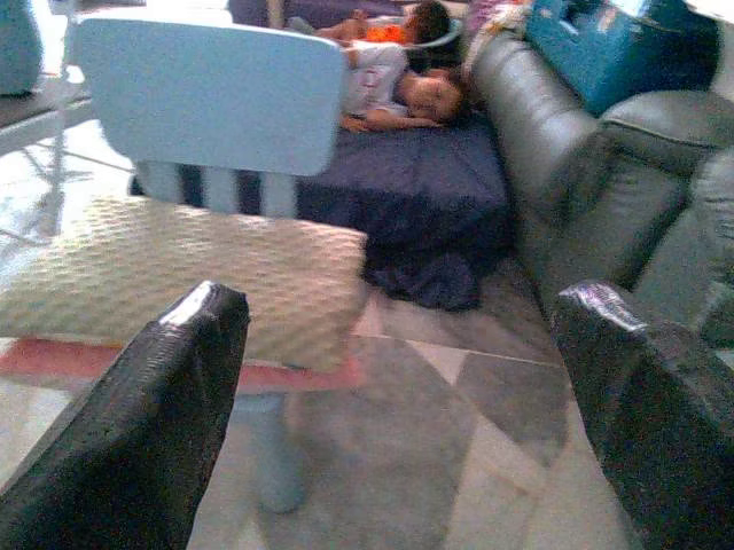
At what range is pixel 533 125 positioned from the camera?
1015mm

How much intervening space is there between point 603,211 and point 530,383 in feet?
1.263

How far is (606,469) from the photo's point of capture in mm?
83

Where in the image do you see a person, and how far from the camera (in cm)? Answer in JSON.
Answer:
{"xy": [397, 85], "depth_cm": 131.3}

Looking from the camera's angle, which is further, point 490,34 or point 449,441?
point 490,34

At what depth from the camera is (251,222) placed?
0.666m

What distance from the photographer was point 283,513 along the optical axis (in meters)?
0.766

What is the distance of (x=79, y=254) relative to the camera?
56.8cm

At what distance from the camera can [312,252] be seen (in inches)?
24.39

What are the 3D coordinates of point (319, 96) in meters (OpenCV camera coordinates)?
(-0.066, -0.235, 0.612)

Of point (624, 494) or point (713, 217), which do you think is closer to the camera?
point (624, 494)

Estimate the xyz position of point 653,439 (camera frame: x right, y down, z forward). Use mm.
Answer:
(43, 25, 70)

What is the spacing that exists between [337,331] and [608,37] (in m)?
0.805

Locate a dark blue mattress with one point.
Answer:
(423, 172)

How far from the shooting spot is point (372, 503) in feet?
2.589

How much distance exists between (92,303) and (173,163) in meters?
0.253

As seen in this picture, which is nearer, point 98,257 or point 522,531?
point 98,257

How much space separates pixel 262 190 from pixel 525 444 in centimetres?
67.3

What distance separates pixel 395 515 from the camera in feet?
2.554
